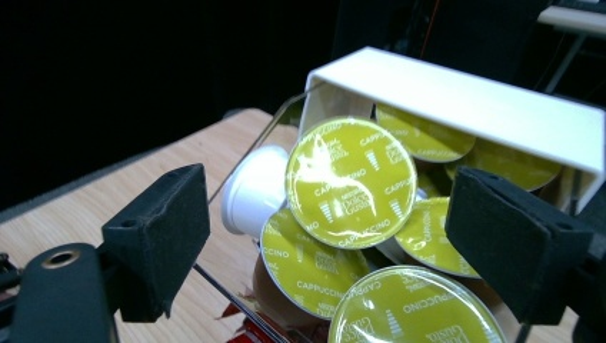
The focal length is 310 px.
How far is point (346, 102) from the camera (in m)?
0.204
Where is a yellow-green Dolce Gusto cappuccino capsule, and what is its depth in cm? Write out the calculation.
Position in the image: (350, 167)
Endpoints: (351, 117), (351, 247)
Apparent size = 247 - 117 = 130 px
Actual size: about 5.2 cm
Distance = focal length * actual size / apparent size = 310 * 5.2 / 130 = 12.4 cm
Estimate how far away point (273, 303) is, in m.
0.121
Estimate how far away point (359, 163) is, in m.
0.125
